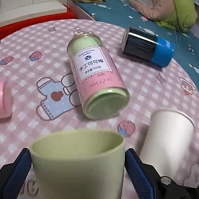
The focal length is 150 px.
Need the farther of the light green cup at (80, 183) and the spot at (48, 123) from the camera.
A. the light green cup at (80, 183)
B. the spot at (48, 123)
B
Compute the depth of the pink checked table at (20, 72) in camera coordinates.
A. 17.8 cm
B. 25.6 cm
B
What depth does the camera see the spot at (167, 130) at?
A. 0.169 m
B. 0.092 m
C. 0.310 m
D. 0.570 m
A
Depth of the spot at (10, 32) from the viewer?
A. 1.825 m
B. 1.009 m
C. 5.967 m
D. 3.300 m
B
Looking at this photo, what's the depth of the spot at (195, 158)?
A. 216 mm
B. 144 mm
A
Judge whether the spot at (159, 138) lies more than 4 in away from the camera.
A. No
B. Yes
B
